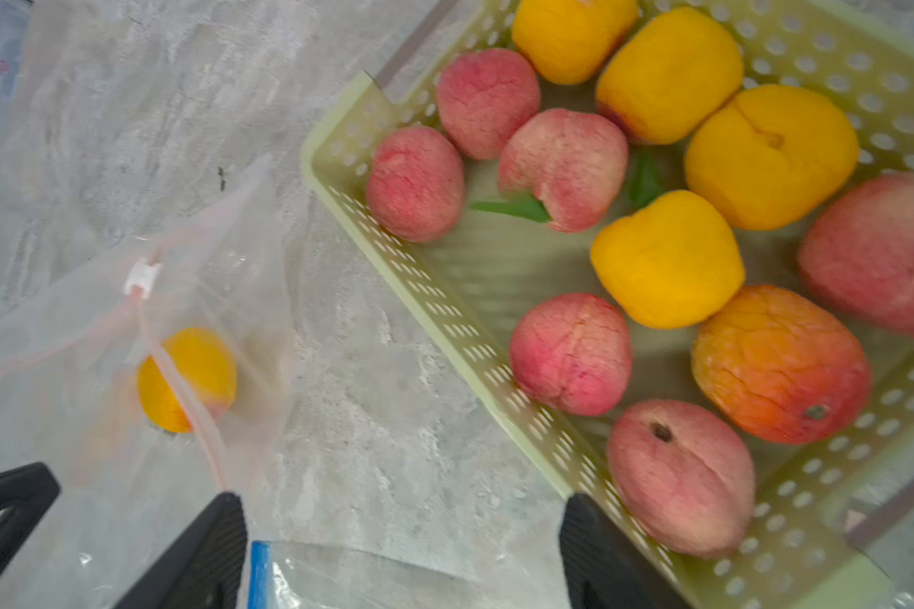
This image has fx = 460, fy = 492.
<question>in this photo, which way does the yellow fruit @ (x=575, y=14) have to slide to end up at the pale green basket @ (x=796, y=581): right or left?
A: right
B: left</question>
<answer>A: right</answer>
<question>Keeping the pale green basket @ (x=796, y=581) where it is, which way must the orange-red peach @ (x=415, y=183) be moved to reach it, right or left?
A: right
B: left</question>
<answer>A: right</answer>
<question>Choose farther or closer: relative to the camera, which way must the yellow fruit @ (x=575, y=14) move to reach the pale green basket @ (x=796, y=581)?
A: farther
B: closer</question>
<answer>B: closer</answer>
<question>I need the image direction: is the pale green basket @ (x=796, y=581) up or down from the orange-red peach in this shot?
A: down
B: up</question>
<answer>A: down</answer>
<question>Imagine the robot picked up the orange-red peach and placed it at the pale green basket @ (x=796, y=581). Would it have moved the object closer to the camera or farther from the camera?
A: farther
B: closer</question>
<answer>B: closer</answer>
<question>To land on the yellow fruit @ (x=575, y=14), should the orange-red peach move up or down on screen?
A: down
B: up</question>
<answer>B: up</answer>
